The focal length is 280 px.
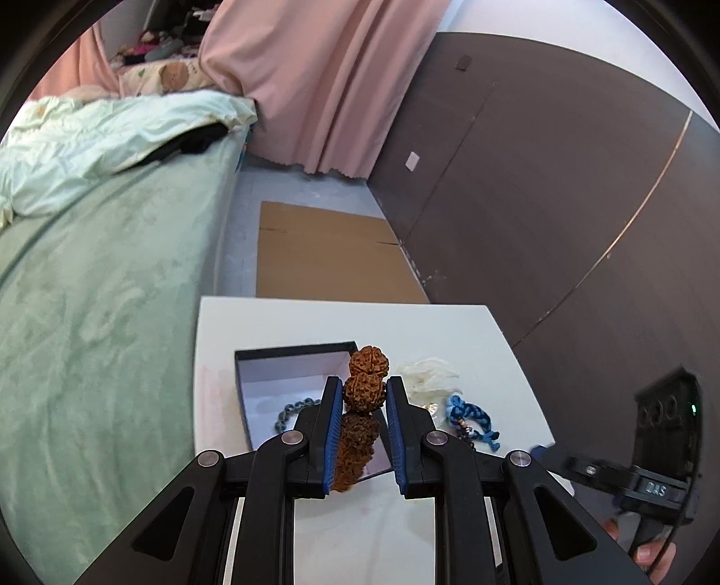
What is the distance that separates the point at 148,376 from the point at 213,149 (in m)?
0.582

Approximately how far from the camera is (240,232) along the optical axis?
39.95 inches

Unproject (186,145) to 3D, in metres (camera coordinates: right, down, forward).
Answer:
(-0.404, -0.383, 0.453)

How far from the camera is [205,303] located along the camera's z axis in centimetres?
26.7

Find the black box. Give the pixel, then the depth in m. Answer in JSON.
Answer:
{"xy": [288, 356], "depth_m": 0.217}

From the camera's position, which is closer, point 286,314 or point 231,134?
point 286,314

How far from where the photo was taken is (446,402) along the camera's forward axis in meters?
0.287

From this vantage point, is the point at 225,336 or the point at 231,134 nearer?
the point at 225,336

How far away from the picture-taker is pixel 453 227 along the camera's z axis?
3.277 feet

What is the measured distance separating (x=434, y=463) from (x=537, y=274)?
2.589ft

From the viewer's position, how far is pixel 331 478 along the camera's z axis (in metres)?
0.072

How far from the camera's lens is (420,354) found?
0.333m

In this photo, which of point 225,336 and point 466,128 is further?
point 466,128

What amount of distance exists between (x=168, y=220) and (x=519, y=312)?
879mm

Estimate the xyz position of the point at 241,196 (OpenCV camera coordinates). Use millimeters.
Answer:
(-589, -568, 1175)

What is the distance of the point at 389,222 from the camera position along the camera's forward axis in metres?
1.445

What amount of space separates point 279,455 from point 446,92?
1.459 meters

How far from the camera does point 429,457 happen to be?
7.3 cm
